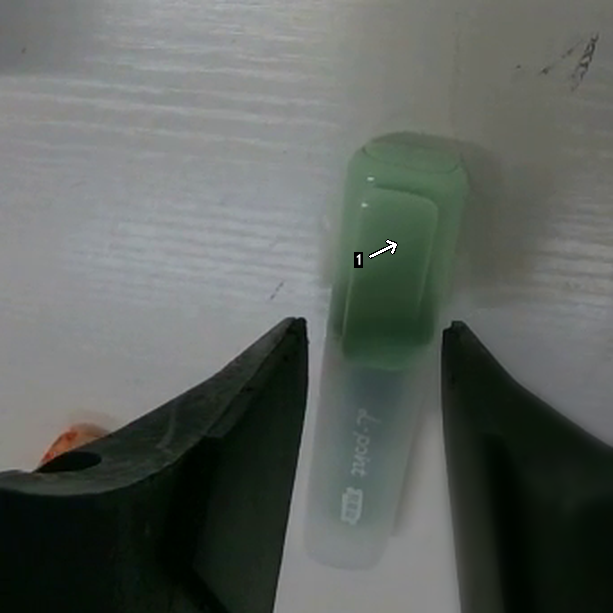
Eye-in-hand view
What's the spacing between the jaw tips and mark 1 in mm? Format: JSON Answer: {"value_mm": 26}
